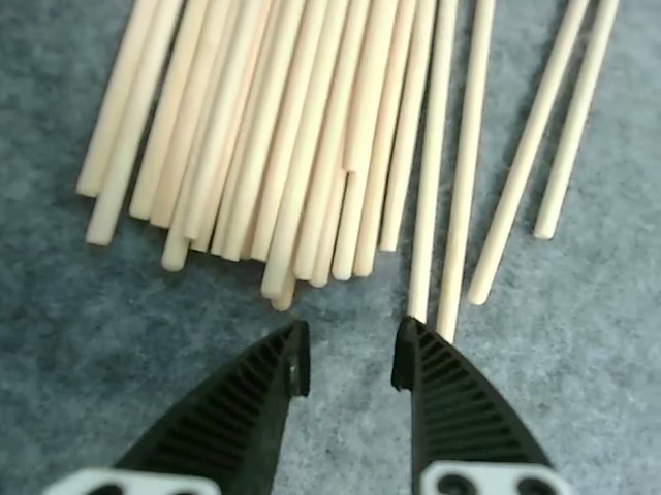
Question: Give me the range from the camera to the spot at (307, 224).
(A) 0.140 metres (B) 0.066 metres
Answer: A

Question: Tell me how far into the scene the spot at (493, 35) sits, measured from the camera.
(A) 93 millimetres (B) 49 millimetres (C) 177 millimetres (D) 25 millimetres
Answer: C

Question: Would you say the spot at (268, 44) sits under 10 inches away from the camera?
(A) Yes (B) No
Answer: A

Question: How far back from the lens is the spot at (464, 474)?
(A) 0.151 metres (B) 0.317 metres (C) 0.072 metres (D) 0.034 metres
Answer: C

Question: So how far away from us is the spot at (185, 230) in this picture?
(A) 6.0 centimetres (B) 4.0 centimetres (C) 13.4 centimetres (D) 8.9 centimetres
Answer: C

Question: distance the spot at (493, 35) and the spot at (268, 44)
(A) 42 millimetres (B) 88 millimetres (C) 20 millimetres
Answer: B

